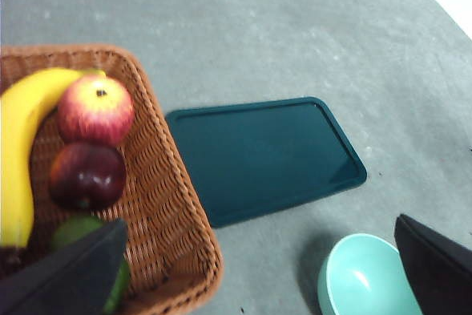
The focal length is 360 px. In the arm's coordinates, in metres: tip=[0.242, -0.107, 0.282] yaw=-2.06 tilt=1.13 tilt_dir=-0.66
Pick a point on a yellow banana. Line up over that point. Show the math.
Yellow banana: at (30, 98)
Where the gripper would land: below the image
Error right in the image ≈ -0.166 m
Error up in the image ≈ 0.198 m
Image right, in the arm's axes = (cos(yaw), sin(yaw)) = (cos(-2.06), sin(-2.06)) = (-0.470, -0.883)
Image up, in the arm's axes = (-sin(yaw), cos(yaw)) = (0.883, -0.470)
Move = error right × image right + error up × image up = -0.166 × (-0.470, -0.883) + 0.198 × (0.883, -0.470) = (0.253, 0.054) m
Target = tip + move = (0.242, -0.107) + (0.253, 0.054) = (0.495, -0.053) m
Distance to move = √(0.253² + 0.054²) = 0.259 m
Already lined up (within 0.02 m)? 0.259 ≥ 0.02, so no
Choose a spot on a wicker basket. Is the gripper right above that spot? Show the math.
Wicker basket: at (173, 254)
Where the gripper would land: below the image
Error right in the image ≈ -0.007 m
Error up in the image ≈ 0.090 m
Image right, in the arm's axes = (cos(yaw), sin(yaw)) = (cos(-2.06), sin(-2.06)) = (-0.470, -0.883)
Image up, in the arm's axes = (-sin(yaw), cos(yaw)) = (0.883, -0.470)
Move = error right × image right + error up × image up = -0.007 × (-0.470, -0.883) + 0.090 × (0.883, -0.470) = (0.083, -0.036) m
Target = tip + move = (0.242, -0.107) + (0.083, -0.036) = (0.325, -0.143) m
Distance to move = √(0.083² + (-0.036)²) = 0.090 m
Lined up (within 0.02 m)? 0.090 ≥ 0.02, so no
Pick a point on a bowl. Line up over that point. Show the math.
Bowl: at (364, 290)
Where the gripper would land: below the image
Error right in the image ≈ 0.218 m
Error up in the image ≈ 0.095 m
Image right, in the arm's axes = (cos(yaw), sin(yaw)) = (cos(-2.06), sin(-2.06)) = (-0.470, -0.883)
Image up, in the arm's axes = (-sin(yaw), cos(yaw)) = (0.883, -0.470)
Move = error right × image right + error up × image up = 0.218 × (-0.470, -0.883) + 0.095 × (0.883, -0.470) = (-0.019, -0.237) m
Target = tip + move = (0.242, -0.107) + (-0.019, -0.237) = (0.223, -0.344) m
Distance to move = √((-0.019)² + (-0.237)²) = 0.238 m
Already lined up (within 0.02 m)? 0.238 ≥ 0.02, so no
